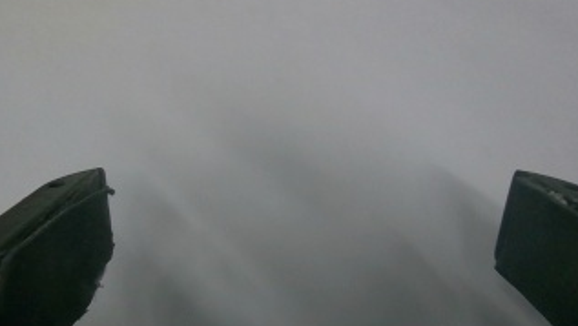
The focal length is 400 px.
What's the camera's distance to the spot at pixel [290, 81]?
Around 14.6 cm.
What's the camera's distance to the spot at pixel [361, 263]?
Around 11.6 cm.
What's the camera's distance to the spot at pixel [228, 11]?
Around 16.2 cm.
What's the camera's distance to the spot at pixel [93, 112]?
Around 13.6 cm.
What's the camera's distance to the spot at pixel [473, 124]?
Around 14.1 cm.
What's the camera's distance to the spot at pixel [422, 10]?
Around 16.7 cm.
